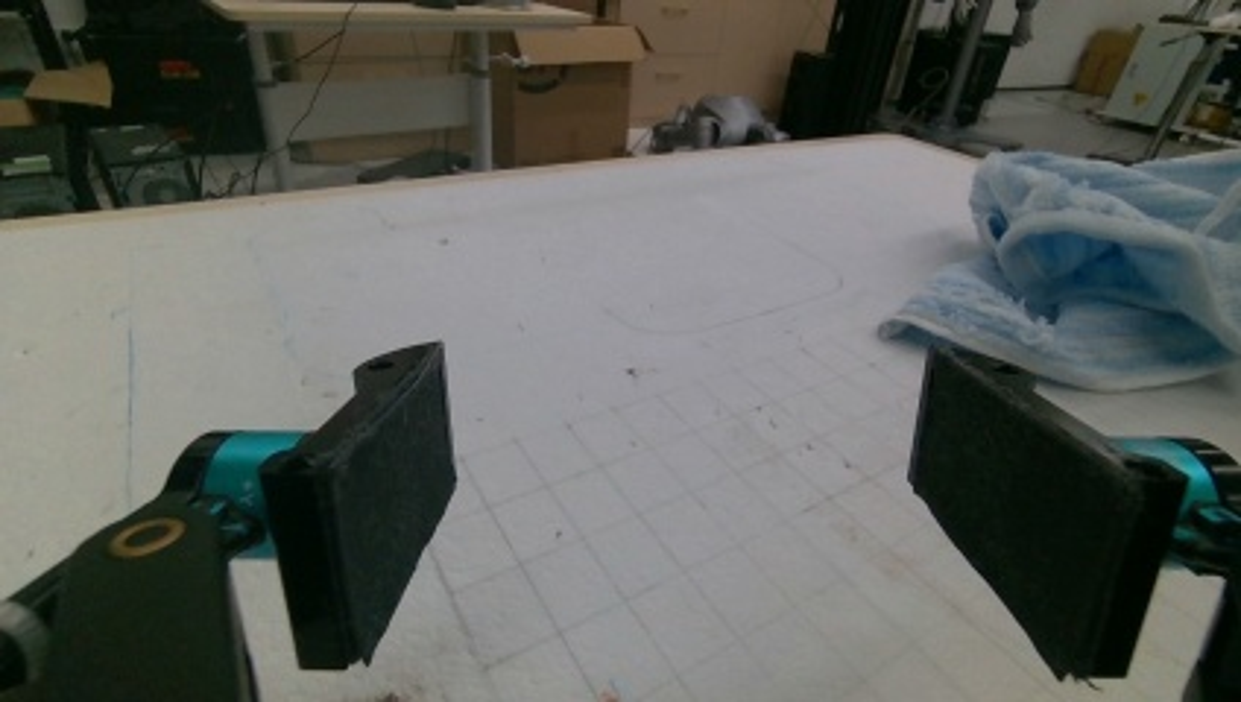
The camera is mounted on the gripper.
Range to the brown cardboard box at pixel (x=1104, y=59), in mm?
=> approximately 3868 millimetres
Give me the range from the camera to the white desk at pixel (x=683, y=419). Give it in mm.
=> approximately 237 millimetres
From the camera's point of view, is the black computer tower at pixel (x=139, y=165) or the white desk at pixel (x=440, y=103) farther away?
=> the white desk
